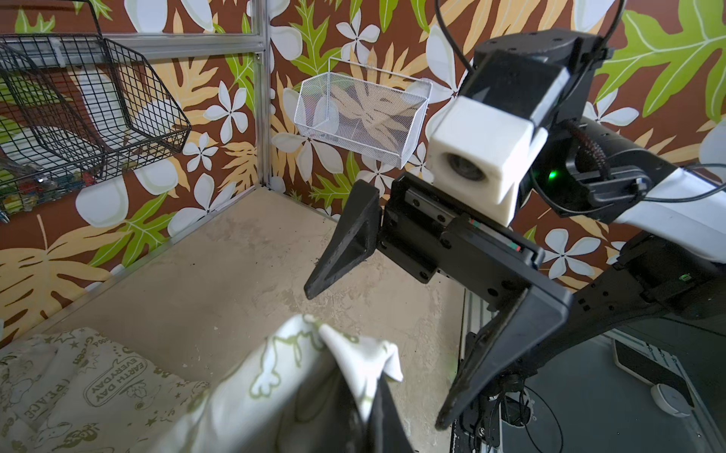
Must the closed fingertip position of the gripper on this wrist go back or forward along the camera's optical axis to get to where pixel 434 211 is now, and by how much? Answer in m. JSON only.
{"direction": "forward", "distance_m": 0.076}

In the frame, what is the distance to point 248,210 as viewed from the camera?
0.75 metres

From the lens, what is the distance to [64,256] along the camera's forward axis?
0.45 metres

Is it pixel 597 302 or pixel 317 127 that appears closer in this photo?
pixel 597 302

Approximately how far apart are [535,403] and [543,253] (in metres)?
0.57

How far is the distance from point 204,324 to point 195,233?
0.824 feet

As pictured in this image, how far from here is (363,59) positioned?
1.913 feet

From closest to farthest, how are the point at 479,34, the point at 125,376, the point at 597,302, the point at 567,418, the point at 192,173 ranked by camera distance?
the point at 597,302 < the point at 125,376 < the point at 479,34 < the point at 567,418 < the point at 192,173

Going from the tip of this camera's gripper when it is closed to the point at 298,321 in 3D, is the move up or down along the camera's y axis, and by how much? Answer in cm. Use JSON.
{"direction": "up", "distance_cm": 1.8}

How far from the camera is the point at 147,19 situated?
42.8cm

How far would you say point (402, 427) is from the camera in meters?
0.06

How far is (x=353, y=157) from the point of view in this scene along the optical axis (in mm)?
727

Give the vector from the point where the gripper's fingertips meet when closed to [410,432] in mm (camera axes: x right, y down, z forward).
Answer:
(87, 292, 347)

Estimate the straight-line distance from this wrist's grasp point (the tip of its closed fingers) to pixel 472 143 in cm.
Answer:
9.0

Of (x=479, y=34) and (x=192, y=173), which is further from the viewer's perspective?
(x=192, y=173)

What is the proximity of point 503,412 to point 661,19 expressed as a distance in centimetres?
67.6

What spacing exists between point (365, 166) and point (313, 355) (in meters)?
0.67

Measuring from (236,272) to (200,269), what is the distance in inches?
3.00

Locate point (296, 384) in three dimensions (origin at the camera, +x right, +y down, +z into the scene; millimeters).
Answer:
(-22, 52, 88)

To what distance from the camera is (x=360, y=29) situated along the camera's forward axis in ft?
1.82

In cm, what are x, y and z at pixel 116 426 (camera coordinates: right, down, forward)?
(-35.4, 27.6, 36.7)

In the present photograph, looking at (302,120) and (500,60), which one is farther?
(302,120)

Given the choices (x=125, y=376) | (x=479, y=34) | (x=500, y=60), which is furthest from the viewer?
(x=479, y=34)

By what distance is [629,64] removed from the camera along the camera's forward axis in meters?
0.43

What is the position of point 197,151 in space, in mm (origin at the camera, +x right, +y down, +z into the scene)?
(-401, -165, 624)

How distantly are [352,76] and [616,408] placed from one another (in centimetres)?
91.8

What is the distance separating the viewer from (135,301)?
497mm
